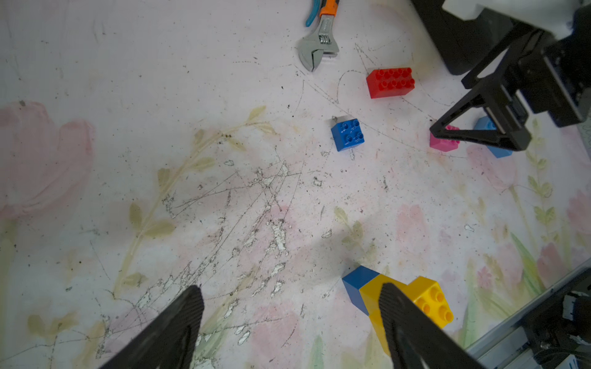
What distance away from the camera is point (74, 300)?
19.4cm

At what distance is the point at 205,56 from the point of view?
25.7 cm

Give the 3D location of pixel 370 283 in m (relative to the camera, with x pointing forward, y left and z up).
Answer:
(0.222, -0.084, -0.105)

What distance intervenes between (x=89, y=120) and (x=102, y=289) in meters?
0.161

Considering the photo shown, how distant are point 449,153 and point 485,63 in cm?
12.5

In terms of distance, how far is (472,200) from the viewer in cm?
32.6

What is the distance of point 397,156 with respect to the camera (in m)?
0.304

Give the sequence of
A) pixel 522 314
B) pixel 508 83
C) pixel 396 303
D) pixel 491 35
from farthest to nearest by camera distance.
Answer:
pixel 522 314 → pixel 491 35 → pixel 508 83 → pixel 396 303

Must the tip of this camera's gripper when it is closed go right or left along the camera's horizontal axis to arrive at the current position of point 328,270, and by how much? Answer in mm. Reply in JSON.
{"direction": "right", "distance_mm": 46}

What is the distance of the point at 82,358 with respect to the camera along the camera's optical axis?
0.620ft

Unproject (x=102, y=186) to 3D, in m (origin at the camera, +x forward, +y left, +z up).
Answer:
(0.212, 0.194, -0.007)

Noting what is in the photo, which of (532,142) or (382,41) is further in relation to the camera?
(532,142)

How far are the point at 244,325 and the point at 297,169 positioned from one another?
176 millimetres

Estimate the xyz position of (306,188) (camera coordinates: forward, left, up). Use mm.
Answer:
(264, -19, -11)

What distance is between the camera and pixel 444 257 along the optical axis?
298 mm

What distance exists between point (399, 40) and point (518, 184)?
1.011ft

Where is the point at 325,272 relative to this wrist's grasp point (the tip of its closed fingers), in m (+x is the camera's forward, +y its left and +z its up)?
(0.159, -0.041, -0.056)

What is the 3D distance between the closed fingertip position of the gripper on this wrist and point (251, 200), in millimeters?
160

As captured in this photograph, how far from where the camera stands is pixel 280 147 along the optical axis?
26.3 cm

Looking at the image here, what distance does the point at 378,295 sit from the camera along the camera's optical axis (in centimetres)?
20.2

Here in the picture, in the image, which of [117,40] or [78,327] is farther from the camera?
[117,40]

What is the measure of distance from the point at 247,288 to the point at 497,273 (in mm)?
376

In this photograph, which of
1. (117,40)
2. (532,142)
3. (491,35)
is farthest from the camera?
(532,142)

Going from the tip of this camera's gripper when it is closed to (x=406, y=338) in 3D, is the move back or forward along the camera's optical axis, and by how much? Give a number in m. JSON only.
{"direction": "back", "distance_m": 0.018}

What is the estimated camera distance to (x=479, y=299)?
303 millimetres

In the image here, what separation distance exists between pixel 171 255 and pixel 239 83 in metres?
0.204

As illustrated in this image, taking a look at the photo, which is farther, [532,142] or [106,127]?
[532,142]
